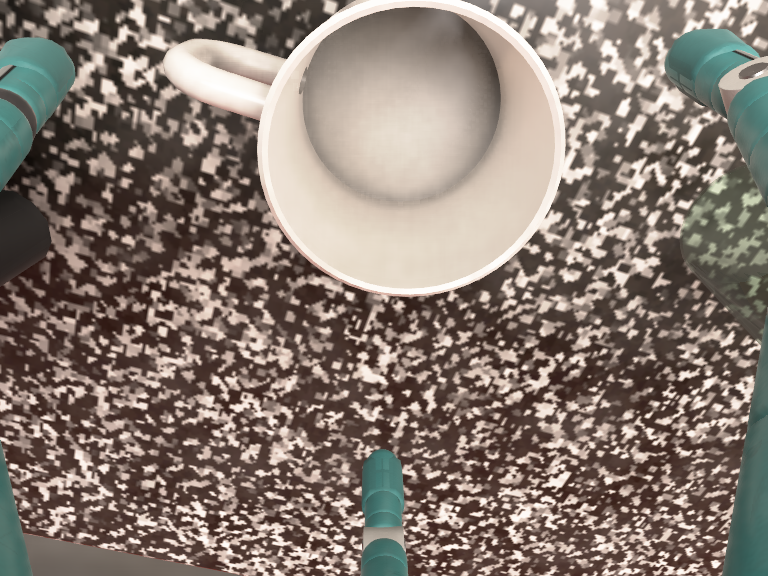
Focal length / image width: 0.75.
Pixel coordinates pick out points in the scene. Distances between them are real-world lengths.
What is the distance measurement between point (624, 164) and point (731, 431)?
0.183 meters

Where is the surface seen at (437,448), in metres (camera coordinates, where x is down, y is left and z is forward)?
(0.093, -0.031, 0.337)

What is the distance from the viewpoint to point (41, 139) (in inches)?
9.67

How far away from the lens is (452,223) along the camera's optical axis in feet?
0.736

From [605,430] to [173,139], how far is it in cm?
27.3

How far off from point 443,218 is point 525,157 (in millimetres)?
44

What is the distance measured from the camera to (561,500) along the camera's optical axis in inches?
14.16

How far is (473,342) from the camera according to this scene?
11.81 inches

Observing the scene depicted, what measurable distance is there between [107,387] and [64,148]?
0.428 feet

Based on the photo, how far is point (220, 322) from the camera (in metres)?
0.292

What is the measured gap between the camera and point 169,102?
0.783 ft

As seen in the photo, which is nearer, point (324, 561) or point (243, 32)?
point (243, 32)

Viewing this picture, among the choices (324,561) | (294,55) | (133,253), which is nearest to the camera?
(294,55)

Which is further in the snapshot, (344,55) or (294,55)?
(344,55)

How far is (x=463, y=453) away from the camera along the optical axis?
1.112ft

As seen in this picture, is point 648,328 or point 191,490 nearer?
point 648,328

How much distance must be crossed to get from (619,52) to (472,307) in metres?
0.129

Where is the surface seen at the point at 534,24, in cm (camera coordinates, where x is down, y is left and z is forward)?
(-10.3, -5.9, 22.6)

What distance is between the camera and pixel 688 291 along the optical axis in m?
0.286

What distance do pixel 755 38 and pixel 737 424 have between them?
210 mm

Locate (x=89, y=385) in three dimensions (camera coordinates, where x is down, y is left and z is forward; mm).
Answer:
(52, 158, 311)

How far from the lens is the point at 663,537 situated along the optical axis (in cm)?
37.8

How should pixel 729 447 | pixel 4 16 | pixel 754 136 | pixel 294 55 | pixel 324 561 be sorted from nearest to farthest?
pixel 754 136 < pixel 294 55 < pixel 4 16 < pixel 729 447 < pixel 324 561
